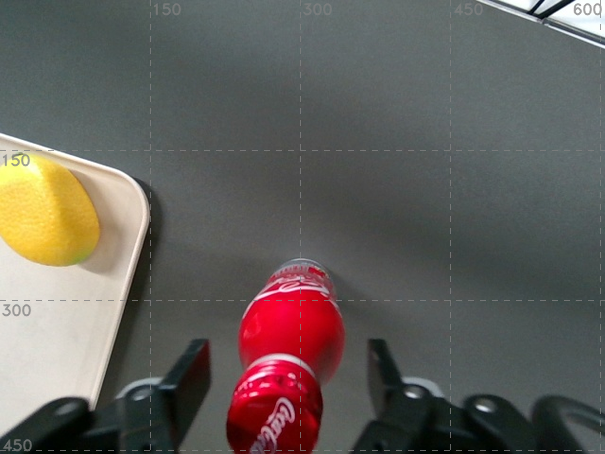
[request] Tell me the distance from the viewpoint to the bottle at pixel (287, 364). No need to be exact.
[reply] The depth is 11 centimetres.
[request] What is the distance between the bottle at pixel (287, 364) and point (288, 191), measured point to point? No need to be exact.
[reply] About 18 centimetres.
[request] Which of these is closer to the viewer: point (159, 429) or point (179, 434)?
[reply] Point (159, 429) is closer.
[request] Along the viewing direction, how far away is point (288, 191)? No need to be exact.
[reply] Point (288, 191) sits about 28 centimetres away.
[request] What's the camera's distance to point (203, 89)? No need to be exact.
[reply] Maybe 28 centimetres.
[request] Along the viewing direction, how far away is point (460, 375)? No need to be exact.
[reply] Close to 28 centimetres.
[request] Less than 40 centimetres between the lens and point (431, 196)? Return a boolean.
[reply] True
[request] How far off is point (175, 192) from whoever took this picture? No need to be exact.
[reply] The camera is 28 centimetres from point (175, 192).
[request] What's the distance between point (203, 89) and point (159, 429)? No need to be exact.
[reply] Around 25 centimetres.
